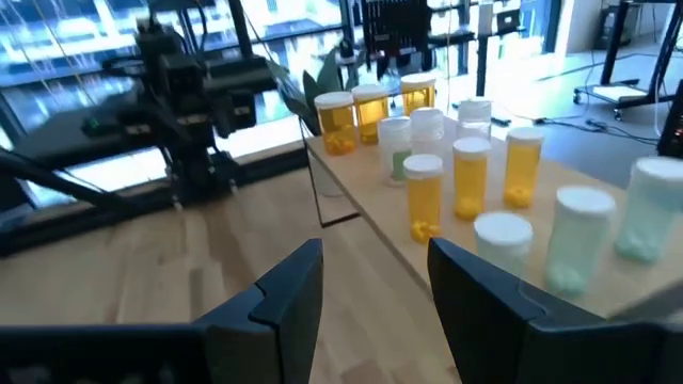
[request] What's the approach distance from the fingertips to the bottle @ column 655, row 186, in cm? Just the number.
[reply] 8.2
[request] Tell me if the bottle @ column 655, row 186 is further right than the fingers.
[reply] Yes
